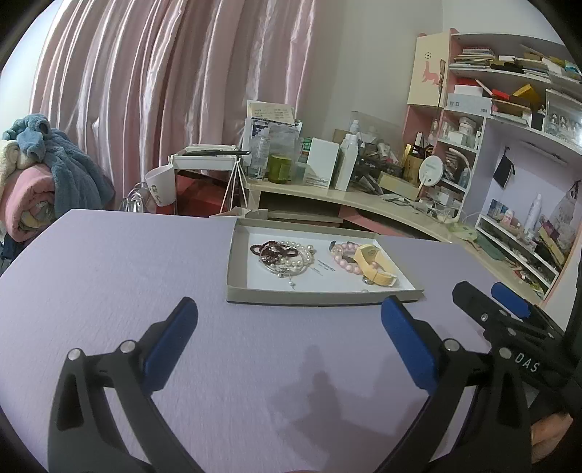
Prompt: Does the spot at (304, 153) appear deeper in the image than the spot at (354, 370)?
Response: Yep.

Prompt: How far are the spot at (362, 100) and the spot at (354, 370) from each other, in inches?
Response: 49.8

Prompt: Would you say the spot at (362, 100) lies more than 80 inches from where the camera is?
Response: Nope.

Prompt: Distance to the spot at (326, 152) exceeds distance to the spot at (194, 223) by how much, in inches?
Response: 15.6

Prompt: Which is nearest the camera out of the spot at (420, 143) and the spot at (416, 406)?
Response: spot at (416, 406)

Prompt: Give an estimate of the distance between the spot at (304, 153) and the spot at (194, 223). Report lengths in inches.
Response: 22.4

